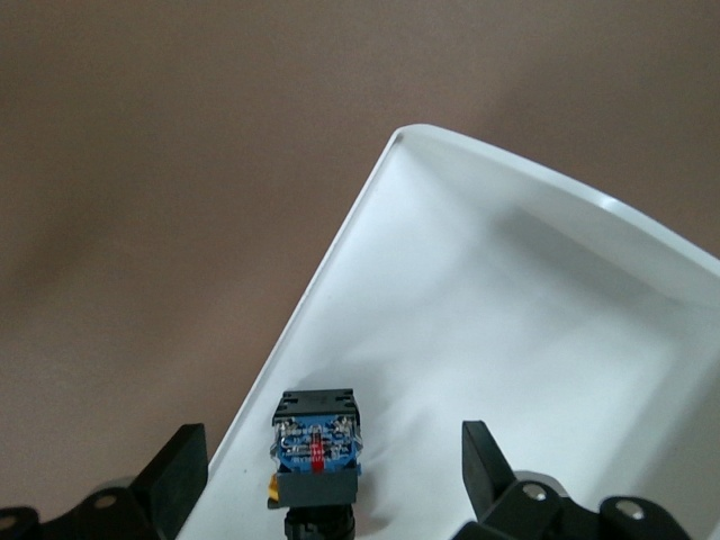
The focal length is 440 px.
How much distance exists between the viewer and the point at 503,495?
107 millimetres

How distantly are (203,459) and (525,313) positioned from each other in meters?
0.153

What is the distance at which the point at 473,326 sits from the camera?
210mm

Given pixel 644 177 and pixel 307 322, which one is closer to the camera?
pixel 307 322

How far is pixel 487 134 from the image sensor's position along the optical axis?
0.335 meters

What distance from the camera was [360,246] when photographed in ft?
0.660

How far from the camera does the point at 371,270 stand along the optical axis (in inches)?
8.00

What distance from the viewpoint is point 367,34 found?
12.60 inches

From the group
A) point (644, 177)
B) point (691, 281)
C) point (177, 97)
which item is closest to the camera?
point (691, 281)

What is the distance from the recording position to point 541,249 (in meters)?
0.202

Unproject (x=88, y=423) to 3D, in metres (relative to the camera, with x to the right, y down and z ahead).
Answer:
(-0.225, 0.125, 0.354)

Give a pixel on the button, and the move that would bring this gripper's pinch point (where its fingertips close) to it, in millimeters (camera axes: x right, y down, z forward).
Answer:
(317,447), offset (-8, 12, 14)

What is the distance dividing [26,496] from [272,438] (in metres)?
0.303

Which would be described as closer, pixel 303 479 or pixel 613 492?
pixel 303 479

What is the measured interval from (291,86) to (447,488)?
0.936 feet

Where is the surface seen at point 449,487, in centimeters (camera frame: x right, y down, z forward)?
(4.4, 10.8, 21.7)

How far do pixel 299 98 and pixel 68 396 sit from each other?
302mm

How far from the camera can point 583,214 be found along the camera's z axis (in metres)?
0.160
